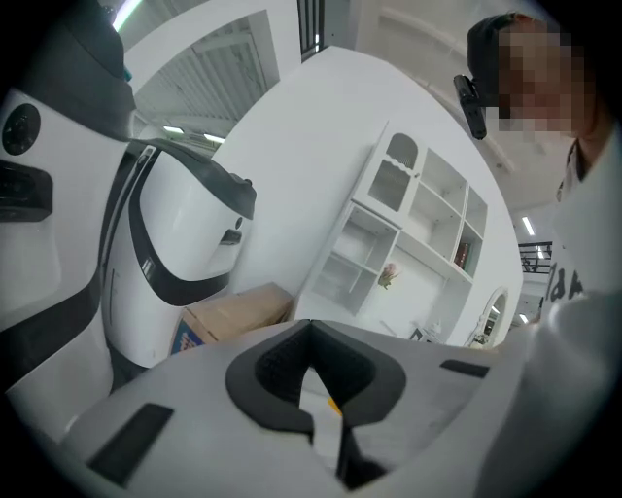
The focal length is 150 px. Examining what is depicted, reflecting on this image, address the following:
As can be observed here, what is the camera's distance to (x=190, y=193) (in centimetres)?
34.7

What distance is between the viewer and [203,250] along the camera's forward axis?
430 millimetres

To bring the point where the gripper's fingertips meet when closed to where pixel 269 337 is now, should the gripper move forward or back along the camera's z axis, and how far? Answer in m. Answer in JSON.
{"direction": "back", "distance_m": 0.027}

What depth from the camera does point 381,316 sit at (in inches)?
35.83

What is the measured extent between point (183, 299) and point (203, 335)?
0.767ft

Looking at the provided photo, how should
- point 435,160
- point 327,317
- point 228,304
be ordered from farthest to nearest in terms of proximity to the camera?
point 435,160 > point 327,317 > point 228,304

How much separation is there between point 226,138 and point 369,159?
1.171 meters

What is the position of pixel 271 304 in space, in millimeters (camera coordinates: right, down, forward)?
(-167, 236, 590)

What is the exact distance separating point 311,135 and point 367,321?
52.40 inches

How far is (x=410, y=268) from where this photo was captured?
3.037 feet

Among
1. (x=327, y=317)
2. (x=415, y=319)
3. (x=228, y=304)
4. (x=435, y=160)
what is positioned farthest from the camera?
(x=415, y=319)

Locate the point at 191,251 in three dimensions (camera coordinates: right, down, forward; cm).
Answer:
(-37.7, 0.7, 39.2)

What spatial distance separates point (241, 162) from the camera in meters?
0.970

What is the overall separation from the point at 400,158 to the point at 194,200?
996 millimetres

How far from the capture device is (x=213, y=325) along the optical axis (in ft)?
0.955

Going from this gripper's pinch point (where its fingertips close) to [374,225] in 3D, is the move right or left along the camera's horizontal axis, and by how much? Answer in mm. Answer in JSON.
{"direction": "right", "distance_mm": 346}

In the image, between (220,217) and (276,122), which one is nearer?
(220,217)

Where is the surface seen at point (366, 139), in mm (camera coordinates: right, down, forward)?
(437, -861, 957)

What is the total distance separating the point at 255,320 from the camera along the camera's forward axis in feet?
1.375

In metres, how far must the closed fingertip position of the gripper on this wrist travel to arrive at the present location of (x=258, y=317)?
0.418

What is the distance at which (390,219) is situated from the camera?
671mm

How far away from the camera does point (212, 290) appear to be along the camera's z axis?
550 millimetres

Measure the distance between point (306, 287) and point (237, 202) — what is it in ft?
1.535

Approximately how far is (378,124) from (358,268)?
122.5 cm

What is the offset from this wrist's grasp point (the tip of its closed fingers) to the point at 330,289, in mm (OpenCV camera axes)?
(118, 204, 806)

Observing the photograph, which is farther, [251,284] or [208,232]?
[251,284]
